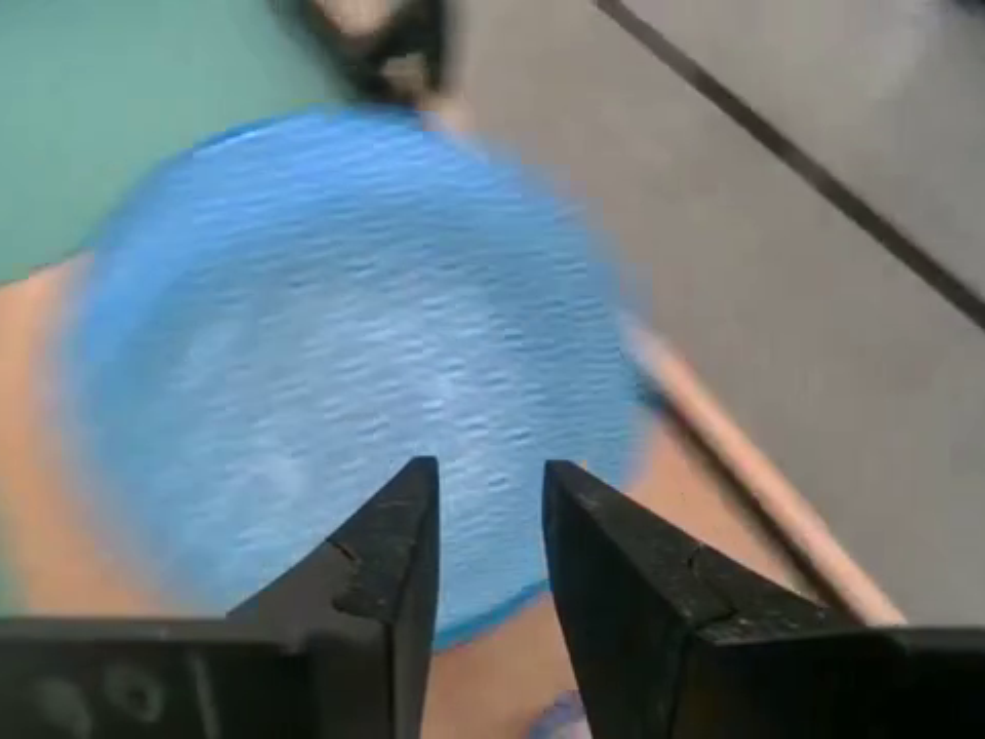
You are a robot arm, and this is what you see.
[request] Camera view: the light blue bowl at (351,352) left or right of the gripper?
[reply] left
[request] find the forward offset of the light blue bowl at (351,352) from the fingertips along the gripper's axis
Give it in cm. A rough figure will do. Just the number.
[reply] 5
